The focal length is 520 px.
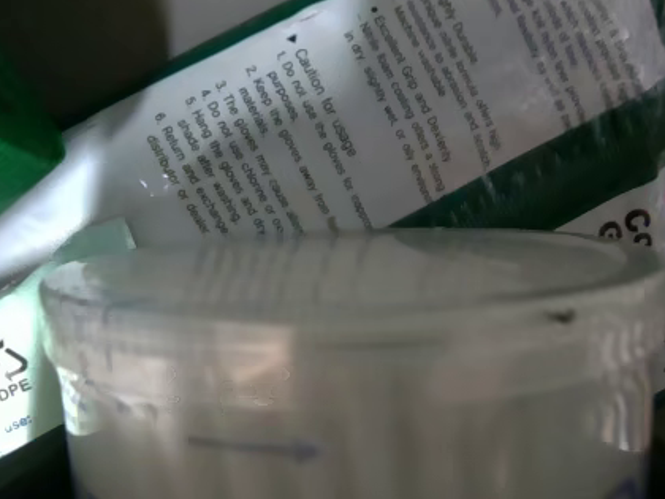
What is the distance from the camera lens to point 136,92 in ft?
0.35

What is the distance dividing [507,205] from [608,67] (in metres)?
0.04

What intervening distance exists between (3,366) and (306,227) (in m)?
0.06

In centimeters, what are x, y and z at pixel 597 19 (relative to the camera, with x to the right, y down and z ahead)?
(6.3, -5.4, 11.8)

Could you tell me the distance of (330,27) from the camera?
107 millimetres

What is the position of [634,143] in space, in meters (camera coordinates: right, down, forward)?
(0.073, -0.026, 0.121)

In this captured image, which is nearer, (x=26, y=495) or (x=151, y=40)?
(x=26, y=495)

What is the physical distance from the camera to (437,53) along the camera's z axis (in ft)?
0.36

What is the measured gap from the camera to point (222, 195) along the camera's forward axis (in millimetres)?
107

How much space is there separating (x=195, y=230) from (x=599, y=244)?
0.09 metres

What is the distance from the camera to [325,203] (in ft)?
0.36

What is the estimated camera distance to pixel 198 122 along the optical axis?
4.16 inches

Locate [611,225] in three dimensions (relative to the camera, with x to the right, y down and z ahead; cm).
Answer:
(6.8, -0.6, 12.2)

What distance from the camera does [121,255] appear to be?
0.336 ft

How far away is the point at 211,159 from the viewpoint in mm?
106

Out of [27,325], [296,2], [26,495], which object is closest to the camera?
[26,495]

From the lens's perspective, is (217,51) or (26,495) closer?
(26,495)

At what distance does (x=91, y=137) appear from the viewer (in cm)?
10.6

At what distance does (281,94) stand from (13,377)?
0.07 m

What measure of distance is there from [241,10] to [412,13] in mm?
38

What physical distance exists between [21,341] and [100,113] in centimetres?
4.8

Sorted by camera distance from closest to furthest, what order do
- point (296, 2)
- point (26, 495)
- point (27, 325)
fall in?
1. point (26, 495)
2. point (27, 325)
3. point (296, 2)

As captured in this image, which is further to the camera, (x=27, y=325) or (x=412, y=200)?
(x=412, y=200)
